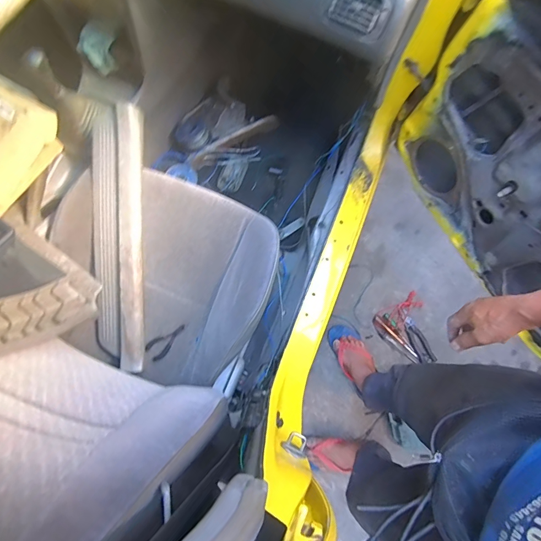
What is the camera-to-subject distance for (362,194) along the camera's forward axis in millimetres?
1081

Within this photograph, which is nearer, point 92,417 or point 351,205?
point 92,417

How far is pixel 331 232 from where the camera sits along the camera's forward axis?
1.051m

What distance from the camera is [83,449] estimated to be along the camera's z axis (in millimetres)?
462

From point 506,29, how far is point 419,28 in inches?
7.80

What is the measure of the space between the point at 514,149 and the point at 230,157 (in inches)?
28.50

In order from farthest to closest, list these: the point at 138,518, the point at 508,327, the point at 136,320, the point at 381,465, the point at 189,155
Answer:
the point at 189,155 > the point at 381,465 > the point at 136,320 > the point at 508,327 > the point at 138,518

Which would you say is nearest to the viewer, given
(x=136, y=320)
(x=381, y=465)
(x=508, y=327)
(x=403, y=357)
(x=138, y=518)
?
(x=138, y=518)

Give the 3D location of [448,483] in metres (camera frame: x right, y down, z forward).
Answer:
(0.209, 0.250, 0.428)

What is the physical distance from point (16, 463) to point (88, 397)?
0.674 ft

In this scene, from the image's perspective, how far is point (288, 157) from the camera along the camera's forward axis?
1210mm

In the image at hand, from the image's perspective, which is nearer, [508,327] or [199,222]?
[508,327]

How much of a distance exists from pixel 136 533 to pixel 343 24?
2.568ft

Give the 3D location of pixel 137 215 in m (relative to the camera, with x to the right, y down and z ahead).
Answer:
(-0.305, -0.126, 0.846)

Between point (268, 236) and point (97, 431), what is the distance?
1.692ft

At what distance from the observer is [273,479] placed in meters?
0.537

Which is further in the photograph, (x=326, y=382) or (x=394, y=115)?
(x=326, y=382)

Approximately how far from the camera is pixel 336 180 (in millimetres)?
1104

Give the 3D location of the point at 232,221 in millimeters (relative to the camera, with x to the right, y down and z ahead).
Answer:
(-88, -114, 860)

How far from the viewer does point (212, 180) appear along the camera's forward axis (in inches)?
45.32

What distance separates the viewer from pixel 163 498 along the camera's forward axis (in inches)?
16.62

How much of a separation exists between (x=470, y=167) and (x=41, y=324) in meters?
0.956

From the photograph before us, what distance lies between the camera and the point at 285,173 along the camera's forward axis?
1.175 metres
